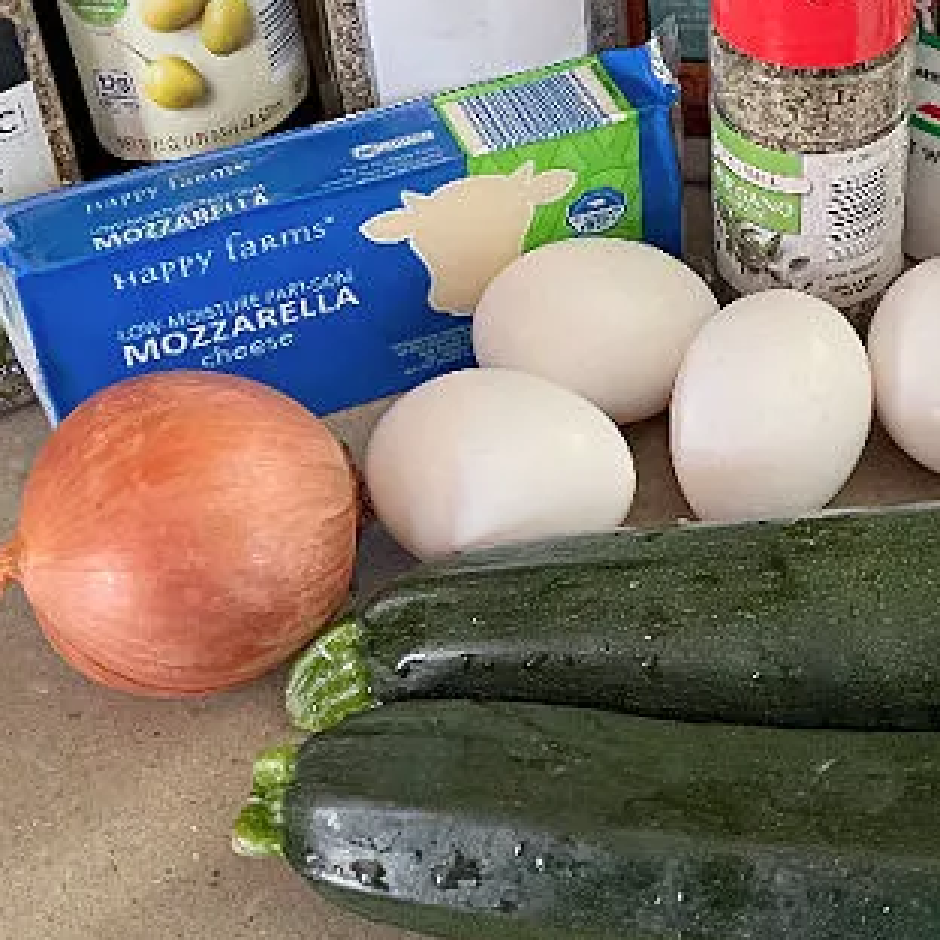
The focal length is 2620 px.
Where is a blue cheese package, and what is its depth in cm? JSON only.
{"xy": [332, 233], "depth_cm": 61.0}
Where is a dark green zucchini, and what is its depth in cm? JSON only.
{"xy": [854, 866], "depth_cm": 49.7}
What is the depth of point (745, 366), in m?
0.59
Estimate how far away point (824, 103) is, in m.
0.60
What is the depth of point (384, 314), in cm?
62.7
